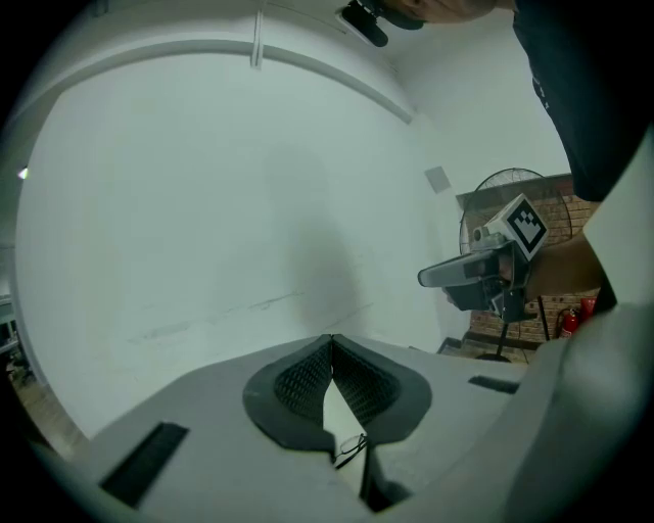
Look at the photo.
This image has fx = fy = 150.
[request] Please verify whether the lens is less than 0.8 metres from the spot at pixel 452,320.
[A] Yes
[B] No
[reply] B
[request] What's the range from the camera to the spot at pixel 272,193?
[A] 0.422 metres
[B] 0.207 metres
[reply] A
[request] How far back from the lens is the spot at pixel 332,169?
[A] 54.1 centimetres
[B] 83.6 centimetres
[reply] A
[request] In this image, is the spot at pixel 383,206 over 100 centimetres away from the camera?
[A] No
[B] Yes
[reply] A
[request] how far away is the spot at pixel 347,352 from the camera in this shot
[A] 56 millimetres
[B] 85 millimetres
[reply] B
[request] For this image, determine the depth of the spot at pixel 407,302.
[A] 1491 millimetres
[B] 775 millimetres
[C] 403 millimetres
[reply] B
